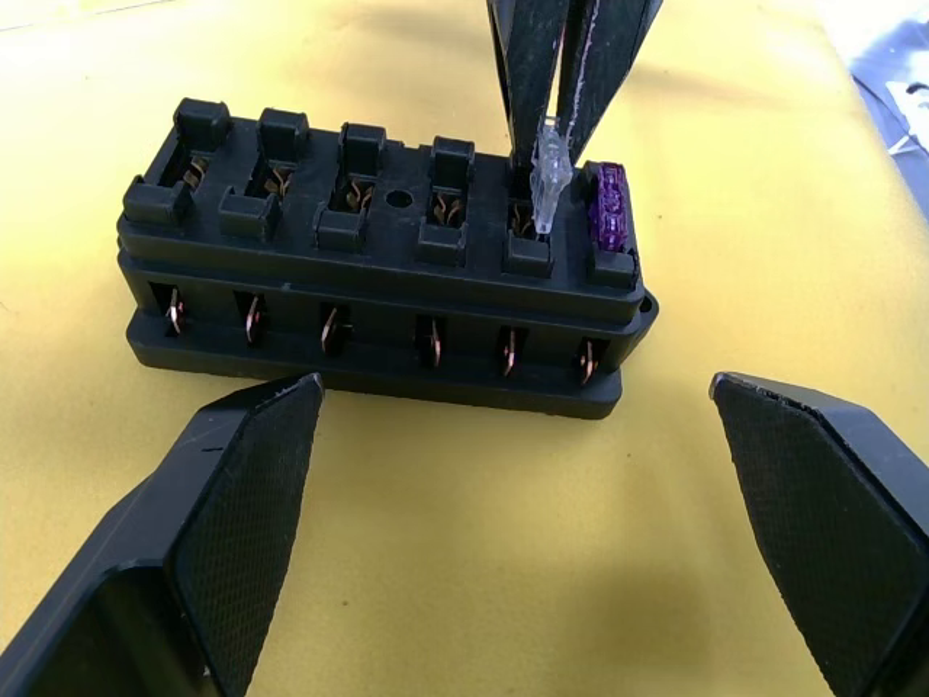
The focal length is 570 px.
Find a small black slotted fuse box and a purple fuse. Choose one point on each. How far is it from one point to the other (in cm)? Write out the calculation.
Small black slotted fuse box: pixel (288, 247), depth ~ 9.3 cm
Purple fuse: pixel (607, 206), depth ~ 9.8 cm
Difference in the image plane ~ 5.4 cm
Depth difference = 9.8 - 9.3 = 0.5 cm
Total distance = sqrt(difference in the image plane**2 + depth difference**2) = sqrt(5.4**2 + 0.5**2) = 5.4 cm
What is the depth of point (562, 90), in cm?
9.4
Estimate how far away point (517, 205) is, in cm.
10.5
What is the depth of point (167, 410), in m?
0.104
